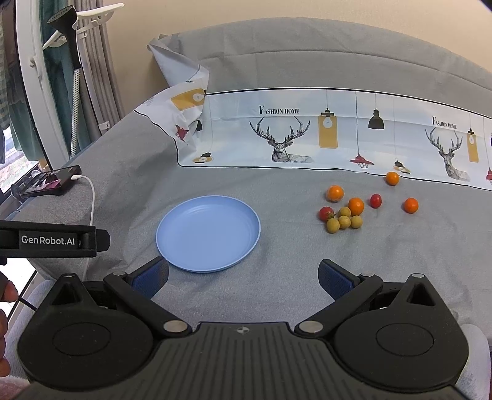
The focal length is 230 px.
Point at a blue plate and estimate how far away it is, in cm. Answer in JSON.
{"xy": [208, 232], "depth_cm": 43.4}
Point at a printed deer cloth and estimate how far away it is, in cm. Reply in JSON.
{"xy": [307, 135], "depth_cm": 68.1}
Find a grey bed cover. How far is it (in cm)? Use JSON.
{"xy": [292, 277], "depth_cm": 35.1}
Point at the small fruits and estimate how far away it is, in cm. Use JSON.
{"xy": [354, 209], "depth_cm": 43.7}
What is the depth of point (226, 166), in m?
0.638
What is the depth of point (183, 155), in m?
0.667
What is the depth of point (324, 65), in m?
0.573
